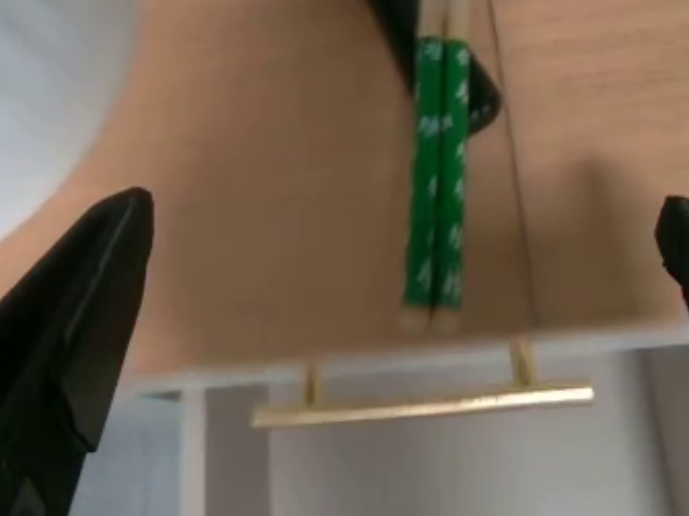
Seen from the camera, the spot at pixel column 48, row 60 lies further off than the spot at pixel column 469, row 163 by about 35 mm.
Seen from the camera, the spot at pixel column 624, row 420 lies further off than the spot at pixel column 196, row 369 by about 341 mm.
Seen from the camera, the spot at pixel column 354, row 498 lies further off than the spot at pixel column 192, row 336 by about 385 mm.
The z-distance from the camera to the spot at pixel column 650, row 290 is 161 mm.
